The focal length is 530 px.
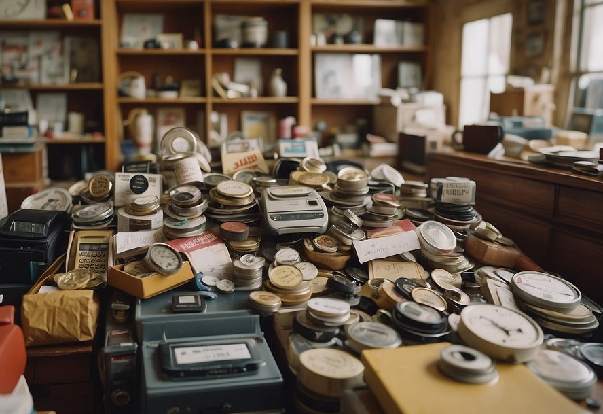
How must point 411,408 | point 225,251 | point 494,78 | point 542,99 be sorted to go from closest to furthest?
point 411,408 < point 225,251 < point 542,99 < point 494,78

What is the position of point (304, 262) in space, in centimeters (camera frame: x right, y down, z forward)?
(1, 23, 218)

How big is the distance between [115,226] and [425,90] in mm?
3843

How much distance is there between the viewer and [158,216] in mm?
2255

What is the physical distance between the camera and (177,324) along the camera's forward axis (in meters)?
1.78

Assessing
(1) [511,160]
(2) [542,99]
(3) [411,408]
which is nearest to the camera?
(3) [411,408]

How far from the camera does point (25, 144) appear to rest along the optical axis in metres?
3.99

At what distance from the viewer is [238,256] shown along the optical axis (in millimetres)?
2212

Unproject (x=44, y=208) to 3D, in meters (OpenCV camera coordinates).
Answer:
(-1.25, 0.01, 2.49)

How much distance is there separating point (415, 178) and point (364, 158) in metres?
0.88

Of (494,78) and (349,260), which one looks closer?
(349,260)

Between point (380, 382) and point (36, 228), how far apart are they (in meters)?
1.59

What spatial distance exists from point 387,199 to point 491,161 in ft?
2.39

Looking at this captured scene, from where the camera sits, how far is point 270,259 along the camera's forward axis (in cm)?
220

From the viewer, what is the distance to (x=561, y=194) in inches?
92.7

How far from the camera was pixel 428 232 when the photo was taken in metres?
2.29

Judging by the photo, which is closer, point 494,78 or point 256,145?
point 256,145

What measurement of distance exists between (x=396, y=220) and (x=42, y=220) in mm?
1561

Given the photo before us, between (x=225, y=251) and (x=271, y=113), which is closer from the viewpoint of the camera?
(x=225, y=251)

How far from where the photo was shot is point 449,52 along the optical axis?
198 inches

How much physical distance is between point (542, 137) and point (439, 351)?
2.01 meters

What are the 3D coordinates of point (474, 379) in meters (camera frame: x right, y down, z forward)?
(0.44, 0.44, 1.38)

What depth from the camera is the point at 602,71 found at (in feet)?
11.6
